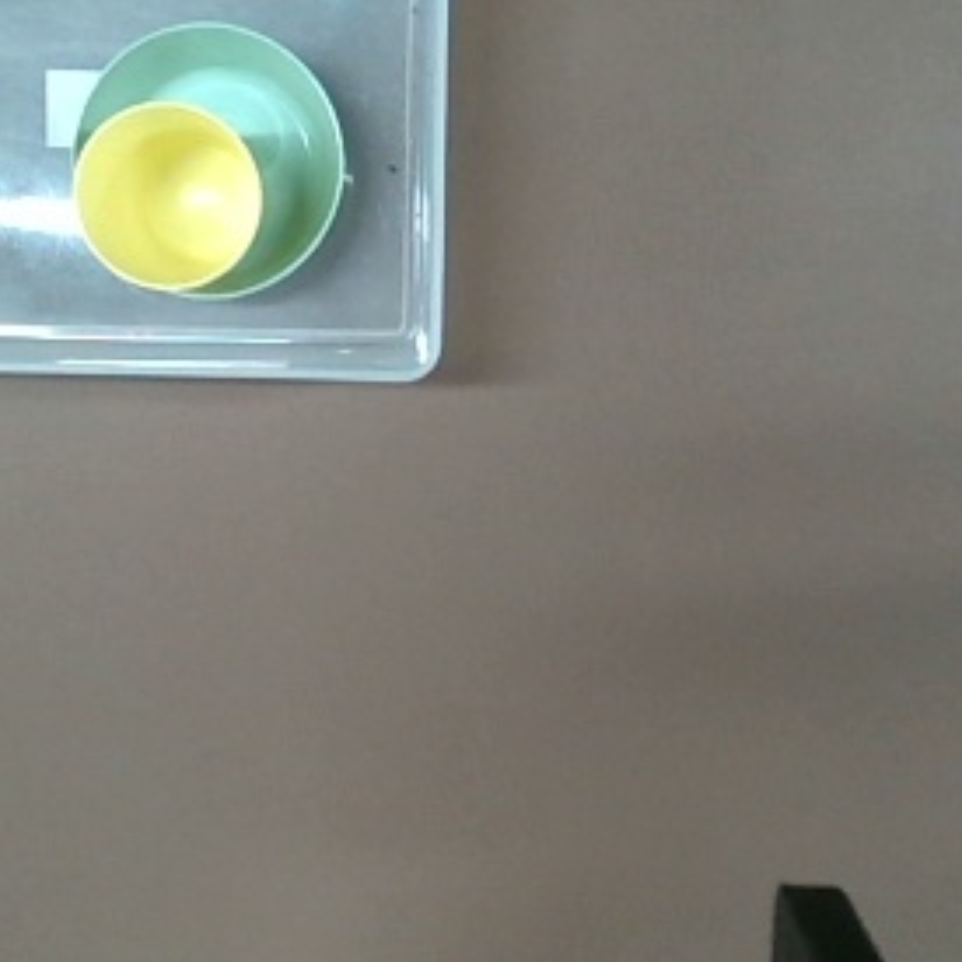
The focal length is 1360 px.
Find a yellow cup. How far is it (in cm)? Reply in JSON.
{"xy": [162, 176], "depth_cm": 56.5}
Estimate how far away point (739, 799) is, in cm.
67.9
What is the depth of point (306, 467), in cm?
65.6
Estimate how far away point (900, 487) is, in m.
0.661
